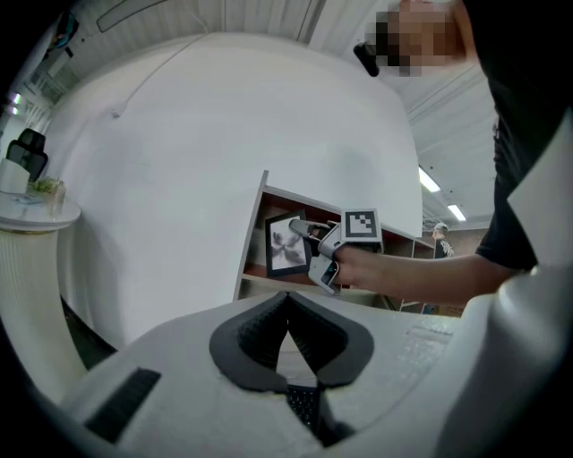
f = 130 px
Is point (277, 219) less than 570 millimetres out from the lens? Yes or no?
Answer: Yes.
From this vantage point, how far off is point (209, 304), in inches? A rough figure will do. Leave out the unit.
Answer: 15
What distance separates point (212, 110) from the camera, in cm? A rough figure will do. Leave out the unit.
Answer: 43
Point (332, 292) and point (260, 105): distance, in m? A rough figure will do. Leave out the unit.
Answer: 0.74
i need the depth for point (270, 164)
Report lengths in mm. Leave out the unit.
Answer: 468
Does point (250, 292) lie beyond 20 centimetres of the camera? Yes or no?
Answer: Yes.
